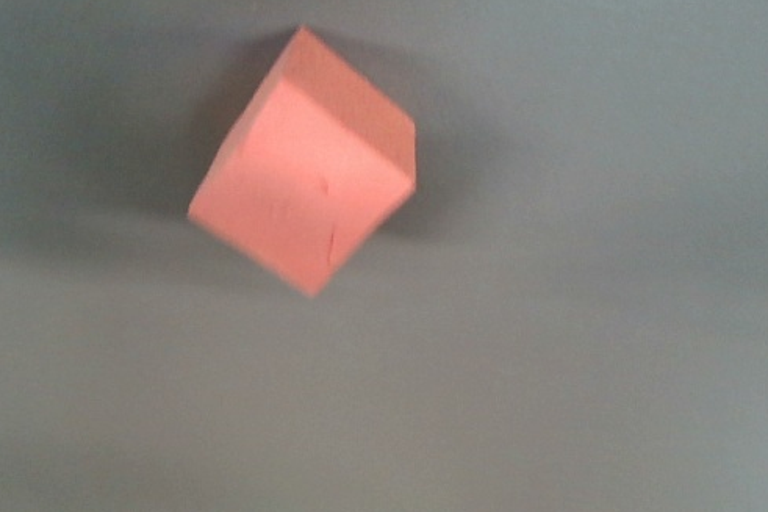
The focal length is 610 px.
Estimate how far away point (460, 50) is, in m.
0.237
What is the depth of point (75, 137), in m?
0.274
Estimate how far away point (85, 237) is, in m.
0.309
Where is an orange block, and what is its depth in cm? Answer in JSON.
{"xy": [313, 168], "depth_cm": 21.3}
